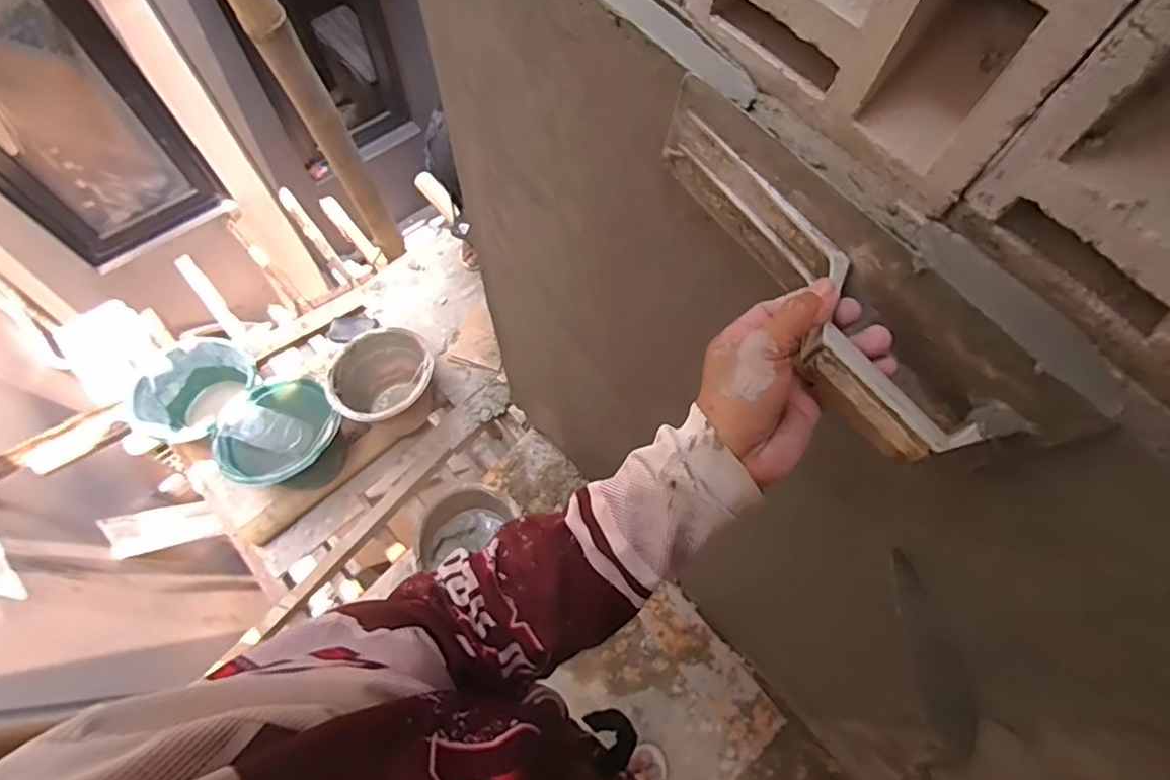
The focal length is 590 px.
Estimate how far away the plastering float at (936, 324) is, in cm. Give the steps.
Edge pixels: (666, 137), (1110, 429)
True size ~ 32.4 cm
Apparent size = sqrt((1110 - 666)**2 + (429 - 137)**2) = 531 px
Depth = focal length * true size / apparent size = 590 * 32.4 / 531 = 36.0 cm
